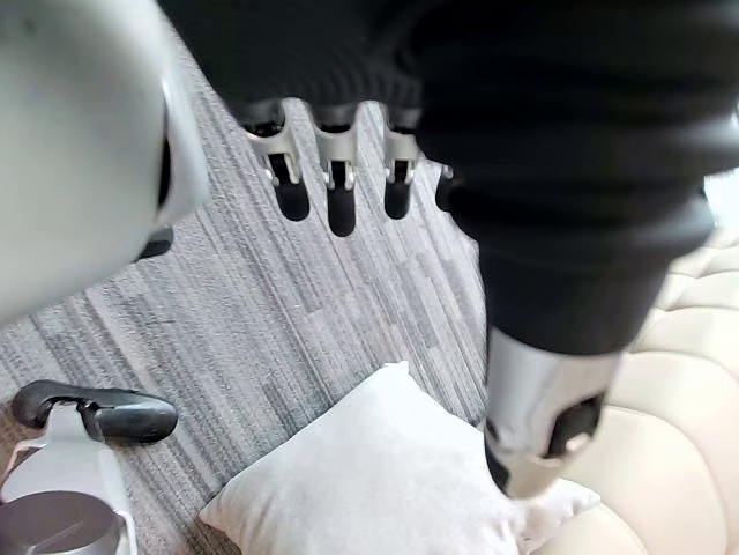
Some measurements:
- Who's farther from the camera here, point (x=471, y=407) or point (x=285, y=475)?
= point (x=471, y=407)
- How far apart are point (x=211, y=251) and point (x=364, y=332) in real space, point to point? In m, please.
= 0.307
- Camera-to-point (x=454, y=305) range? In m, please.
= 0.812
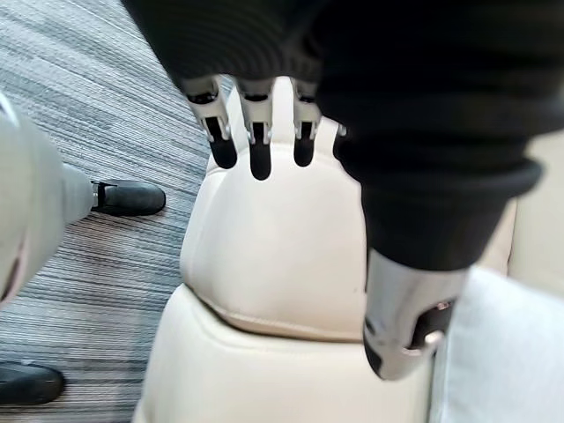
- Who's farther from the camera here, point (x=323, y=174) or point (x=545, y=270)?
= point (x=545, y=270)
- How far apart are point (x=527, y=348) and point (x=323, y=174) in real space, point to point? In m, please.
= 0.328
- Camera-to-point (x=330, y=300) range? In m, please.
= 0.260
